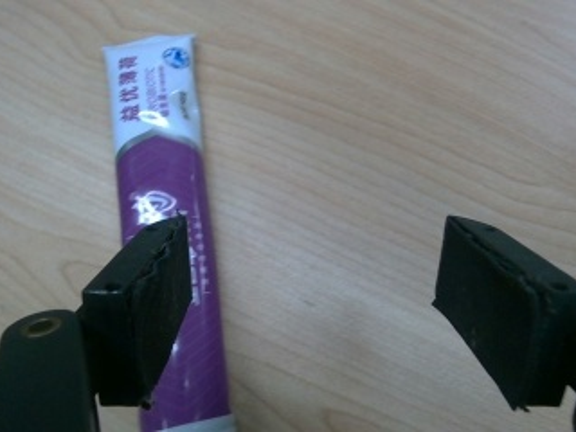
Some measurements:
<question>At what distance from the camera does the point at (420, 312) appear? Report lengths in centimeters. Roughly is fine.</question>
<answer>The depth of the point at (420, 312) is 16 cm.</answer>
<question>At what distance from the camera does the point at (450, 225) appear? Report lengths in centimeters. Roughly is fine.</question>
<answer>The depth of the point at (450, 225) is 9 cm.</answer>
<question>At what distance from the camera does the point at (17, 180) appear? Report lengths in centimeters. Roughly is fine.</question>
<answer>The depth of the point at (17, 180) is 17 cm.</answer>
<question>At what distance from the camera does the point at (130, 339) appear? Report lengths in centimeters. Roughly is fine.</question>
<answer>The depth of the point at (130, 339) is 7 cm.</answer>
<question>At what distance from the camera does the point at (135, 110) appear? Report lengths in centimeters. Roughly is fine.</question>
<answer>The depth of the point at (135, 110) is 16 cm.</answer>
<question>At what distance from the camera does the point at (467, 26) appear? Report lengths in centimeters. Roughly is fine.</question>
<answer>The depth of the point at (467, 26) is 21 cm.</answer>
